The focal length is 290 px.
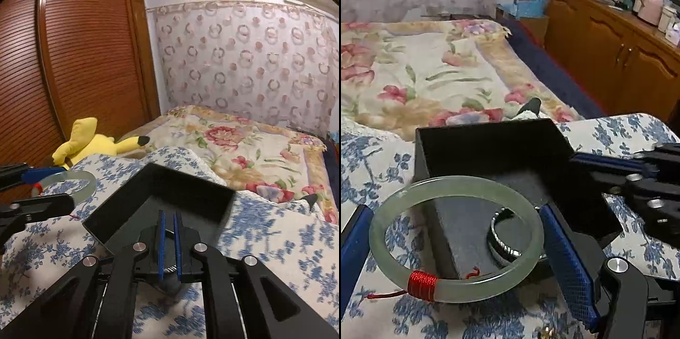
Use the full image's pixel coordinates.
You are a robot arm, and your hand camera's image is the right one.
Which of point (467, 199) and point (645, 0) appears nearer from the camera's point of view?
point (467, 199)

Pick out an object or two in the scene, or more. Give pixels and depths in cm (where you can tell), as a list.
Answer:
- wooden cabinet [619, 48]: 140.0 cm
- silver bangle [501, 237]
- pale green jade bangle [458, 184]
- open black box [482, 143]: 25.2 cm
- floral bedspread [364, 68]: 83.8 cm

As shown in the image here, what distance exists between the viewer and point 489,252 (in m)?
0.225

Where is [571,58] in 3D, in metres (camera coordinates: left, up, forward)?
(-0.402, 0.686, 1.720)

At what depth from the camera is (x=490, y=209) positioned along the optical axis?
25.4cm

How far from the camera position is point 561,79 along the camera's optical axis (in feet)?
3.582

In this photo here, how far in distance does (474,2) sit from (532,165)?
2.011 meters

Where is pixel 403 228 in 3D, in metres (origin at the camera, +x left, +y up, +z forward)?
(0.084, -0.049, 0.220)

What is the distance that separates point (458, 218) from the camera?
0.786ft

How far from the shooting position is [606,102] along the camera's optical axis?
1.574m

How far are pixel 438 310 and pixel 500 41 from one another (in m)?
1.213

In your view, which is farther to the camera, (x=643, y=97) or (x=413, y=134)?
(x=643, y=97)

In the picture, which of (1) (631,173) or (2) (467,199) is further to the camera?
(2) (467,199)

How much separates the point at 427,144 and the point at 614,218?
15.8 cm

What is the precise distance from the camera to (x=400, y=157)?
0.265 m

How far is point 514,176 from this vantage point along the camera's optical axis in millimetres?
288

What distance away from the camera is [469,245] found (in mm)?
225

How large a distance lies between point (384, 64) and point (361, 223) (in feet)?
3.110
